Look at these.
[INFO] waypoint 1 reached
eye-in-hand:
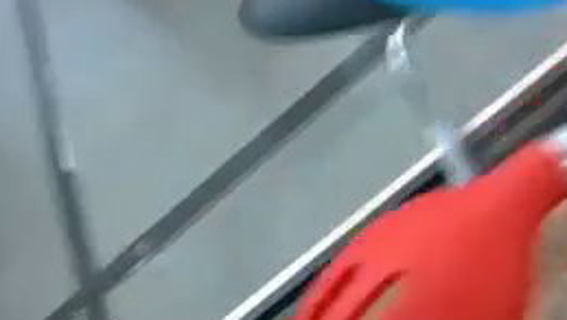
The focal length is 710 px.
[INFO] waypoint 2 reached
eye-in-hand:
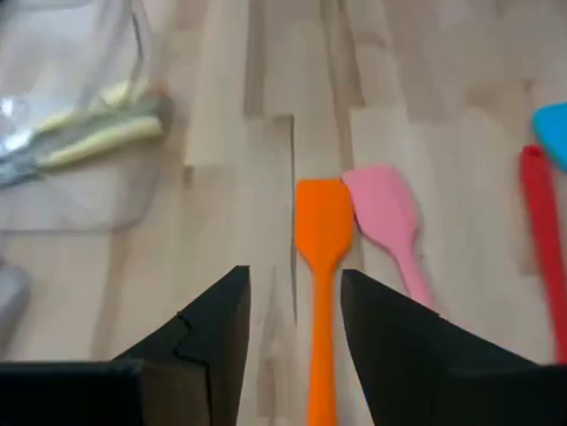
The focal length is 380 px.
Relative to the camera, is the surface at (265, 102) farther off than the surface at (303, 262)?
Yes
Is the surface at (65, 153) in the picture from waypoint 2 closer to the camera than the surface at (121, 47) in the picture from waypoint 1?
Yes
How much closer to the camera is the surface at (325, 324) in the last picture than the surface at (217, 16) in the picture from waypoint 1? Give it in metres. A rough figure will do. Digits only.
1.8
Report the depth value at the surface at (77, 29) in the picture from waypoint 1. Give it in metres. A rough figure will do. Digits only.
2.5
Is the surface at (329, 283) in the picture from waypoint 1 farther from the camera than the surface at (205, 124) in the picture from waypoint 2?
No
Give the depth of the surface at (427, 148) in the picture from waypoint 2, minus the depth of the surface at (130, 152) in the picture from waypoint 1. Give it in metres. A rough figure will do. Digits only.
-1.7
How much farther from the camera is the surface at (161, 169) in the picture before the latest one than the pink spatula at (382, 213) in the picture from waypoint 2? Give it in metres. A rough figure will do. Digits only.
1.6
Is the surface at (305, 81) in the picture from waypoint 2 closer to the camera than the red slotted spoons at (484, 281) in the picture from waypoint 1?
No
